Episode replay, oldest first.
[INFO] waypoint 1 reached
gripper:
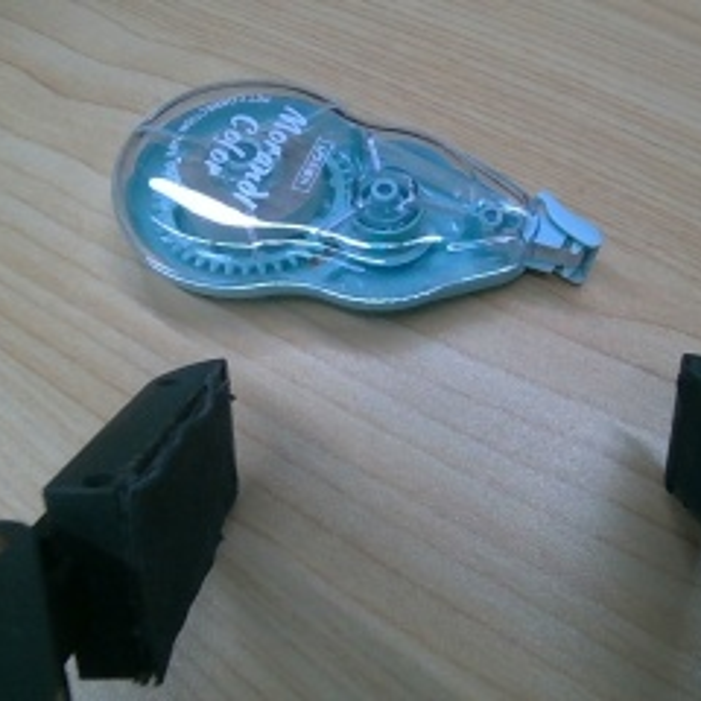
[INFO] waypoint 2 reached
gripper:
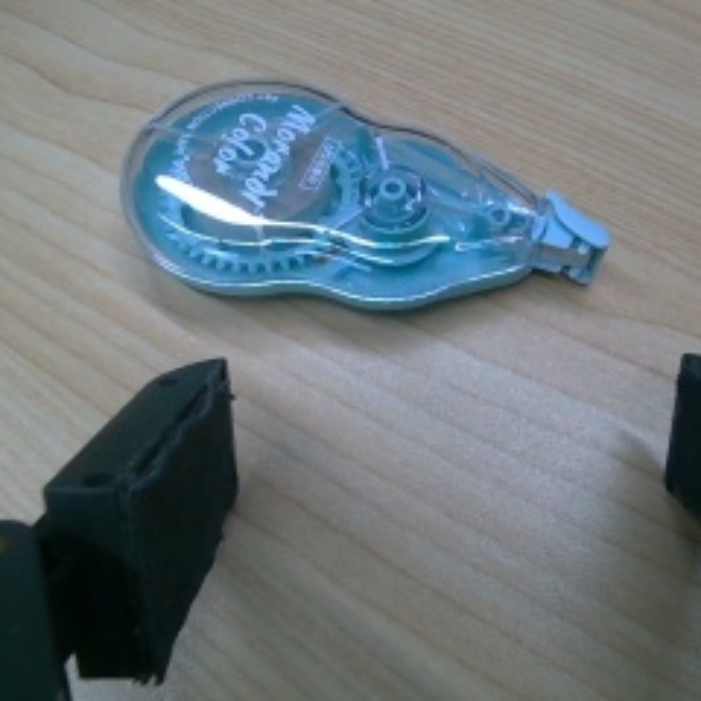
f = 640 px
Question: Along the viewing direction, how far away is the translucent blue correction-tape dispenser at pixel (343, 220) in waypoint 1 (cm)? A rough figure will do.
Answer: 12

